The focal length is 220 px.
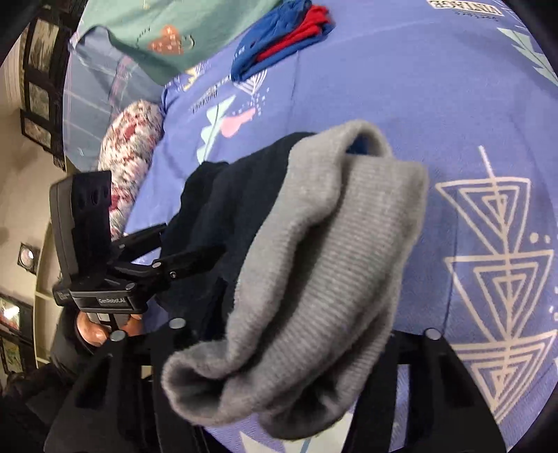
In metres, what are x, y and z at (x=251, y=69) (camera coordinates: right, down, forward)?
(-0.048, -0.308, 0.334)

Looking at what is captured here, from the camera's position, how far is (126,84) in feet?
1.898

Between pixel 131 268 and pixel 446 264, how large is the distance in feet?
0.676

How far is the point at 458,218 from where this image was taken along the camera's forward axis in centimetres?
10.7

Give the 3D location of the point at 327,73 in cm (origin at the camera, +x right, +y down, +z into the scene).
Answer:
(7.1, -21.1, 23.3)

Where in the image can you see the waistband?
(314, 272)

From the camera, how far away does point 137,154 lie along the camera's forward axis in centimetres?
60.5

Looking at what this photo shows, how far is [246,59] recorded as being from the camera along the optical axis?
1.027 feet

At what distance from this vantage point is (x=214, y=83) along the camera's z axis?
0.449m

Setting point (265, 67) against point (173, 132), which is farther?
point (173, 132)

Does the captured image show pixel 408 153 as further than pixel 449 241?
Yes

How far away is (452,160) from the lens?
0.388 feet

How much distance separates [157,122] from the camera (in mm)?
655

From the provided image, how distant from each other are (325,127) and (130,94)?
3.069 ft

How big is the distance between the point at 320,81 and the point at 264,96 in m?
0.112

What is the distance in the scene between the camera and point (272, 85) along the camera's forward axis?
1.009 ft

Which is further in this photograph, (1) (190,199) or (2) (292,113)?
(2) (292,113)

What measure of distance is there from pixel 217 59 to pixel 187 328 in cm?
71.5
